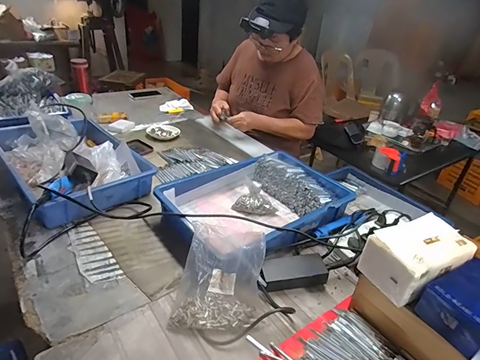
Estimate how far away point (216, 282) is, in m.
0.513
